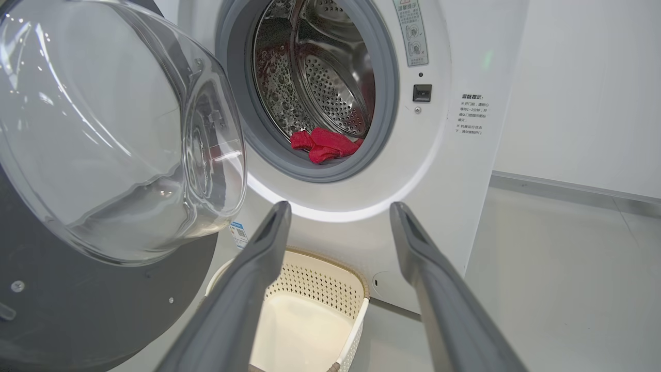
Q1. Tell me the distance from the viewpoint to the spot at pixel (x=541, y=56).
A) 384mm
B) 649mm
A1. B

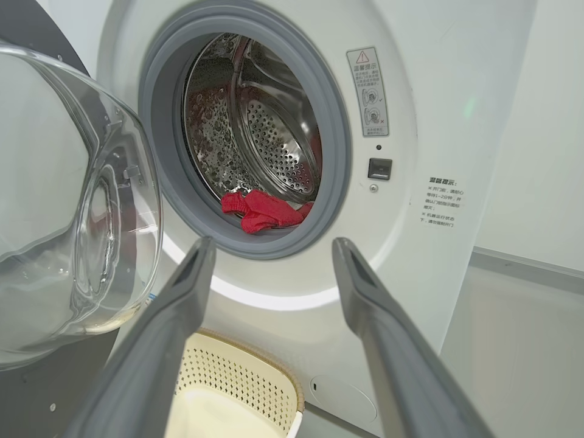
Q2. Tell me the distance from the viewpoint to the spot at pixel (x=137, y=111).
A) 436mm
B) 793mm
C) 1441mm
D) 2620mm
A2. A

